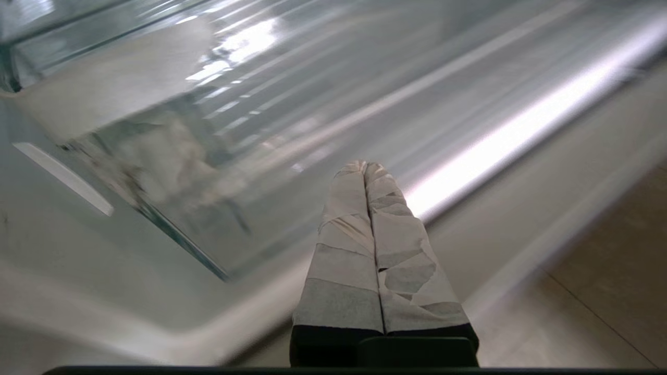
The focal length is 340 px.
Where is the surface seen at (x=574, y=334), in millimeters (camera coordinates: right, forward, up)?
(635, 897, -384)

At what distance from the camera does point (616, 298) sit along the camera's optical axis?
0.939 meters

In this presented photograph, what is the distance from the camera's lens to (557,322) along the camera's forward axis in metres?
0.915

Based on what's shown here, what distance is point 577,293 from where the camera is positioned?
0.947 meters

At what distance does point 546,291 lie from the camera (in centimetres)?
92.4

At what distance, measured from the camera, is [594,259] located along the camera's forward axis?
1021 millimetres

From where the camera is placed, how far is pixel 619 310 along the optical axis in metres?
0.918

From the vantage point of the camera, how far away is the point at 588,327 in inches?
35.58

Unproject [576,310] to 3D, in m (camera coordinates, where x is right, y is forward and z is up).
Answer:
(0.661, 0.927, -0.331)

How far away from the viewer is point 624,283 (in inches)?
37.75

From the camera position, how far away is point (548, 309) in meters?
0.909

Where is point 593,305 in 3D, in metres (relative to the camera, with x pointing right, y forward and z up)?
(0.711, 0.933, -0.320)
